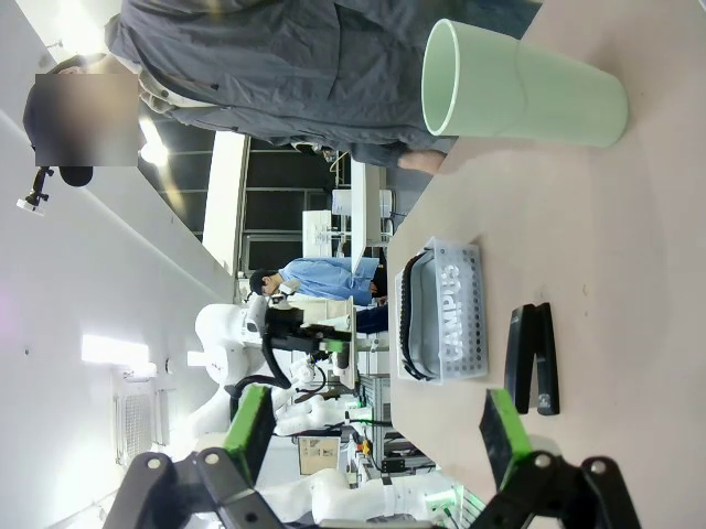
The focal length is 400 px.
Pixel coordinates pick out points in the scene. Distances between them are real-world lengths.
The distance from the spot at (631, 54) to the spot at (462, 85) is 16.6 cm.
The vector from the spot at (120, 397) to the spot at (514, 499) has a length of 305.0 cm.
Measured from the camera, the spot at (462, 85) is 22.8 cm away.
